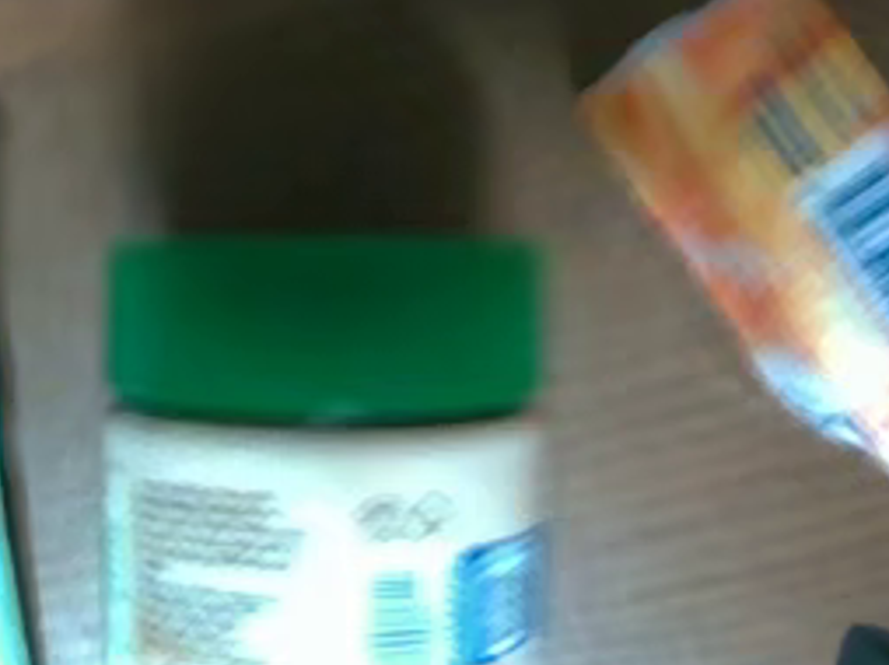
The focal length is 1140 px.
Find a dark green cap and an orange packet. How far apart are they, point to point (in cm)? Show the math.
Dark green cap: at (278, 330), depth ~ 14.6 cm
Orange packet: at (747, 117), depth ~ 15.2 cm
Offset across the image ~ 6.9 cm
Depth offset = 15.2 - 14.6 = 0.6 cm
Total distance = sqrt(offset across the image**2 + depth offset**2) = sqrt(6.9**2 + 0.6**2) = 6.9 cm
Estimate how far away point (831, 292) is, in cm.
15.3
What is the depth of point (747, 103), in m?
0.152
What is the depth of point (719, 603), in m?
0.209
